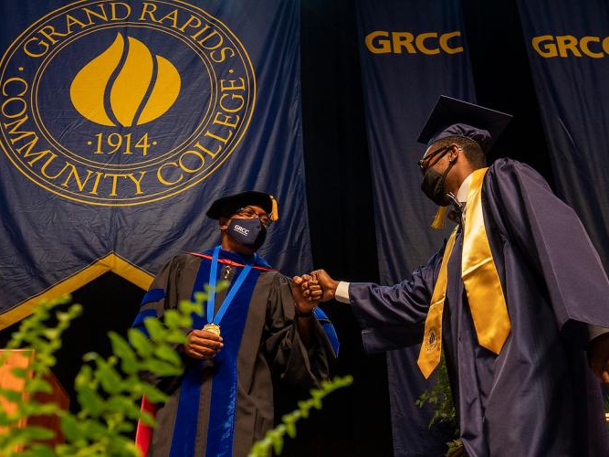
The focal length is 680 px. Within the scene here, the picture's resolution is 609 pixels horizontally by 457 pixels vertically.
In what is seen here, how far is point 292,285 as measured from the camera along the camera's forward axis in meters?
2.94

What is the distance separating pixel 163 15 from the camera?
4.49 m

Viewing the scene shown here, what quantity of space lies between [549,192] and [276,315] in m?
1.46

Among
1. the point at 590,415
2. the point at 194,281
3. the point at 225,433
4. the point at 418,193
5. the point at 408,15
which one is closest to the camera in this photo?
the point at 590,415

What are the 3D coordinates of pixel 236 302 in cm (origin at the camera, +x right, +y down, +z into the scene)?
(-31, 34, 313)

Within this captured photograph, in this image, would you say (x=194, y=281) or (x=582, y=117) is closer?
(x=194, y=281)

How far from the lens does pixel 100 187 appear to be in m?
3.90

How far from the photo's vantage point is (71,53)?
4.30 m

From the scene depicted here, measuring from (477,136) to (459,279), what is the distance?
2.76ft

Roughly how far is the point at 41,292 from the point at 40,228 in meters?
0.39

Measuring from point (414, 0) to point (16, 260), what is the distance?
10.2ft

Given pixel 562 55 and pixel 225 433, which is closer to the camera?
pixel 225 433

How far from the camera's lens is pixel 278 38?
4.41m

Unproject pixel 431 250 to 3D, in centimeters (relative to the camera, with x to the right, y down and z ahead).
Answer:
(71, 12, 381)

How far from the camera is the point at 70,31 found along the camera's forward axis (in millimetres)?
4385

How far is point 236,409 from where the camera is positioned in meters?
2.80

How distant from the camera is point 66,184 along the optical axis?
3896 millimetres

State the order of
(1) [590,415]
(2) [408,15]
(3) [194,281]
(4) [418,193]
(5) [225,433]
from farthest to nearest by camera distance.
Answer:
(2) [408,15] > (4) [418,193] > (3) [194,281] > (5) [225,433] > (1) [590,415]

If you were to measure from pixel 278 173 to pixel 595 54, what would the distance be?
88.9 inches

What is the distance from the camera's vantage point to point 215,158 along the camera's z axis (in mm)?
4009

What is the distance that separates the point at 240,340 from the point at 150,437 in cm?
55

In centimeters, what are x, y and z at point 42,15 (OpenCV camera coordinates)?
(-169, -137, 444)
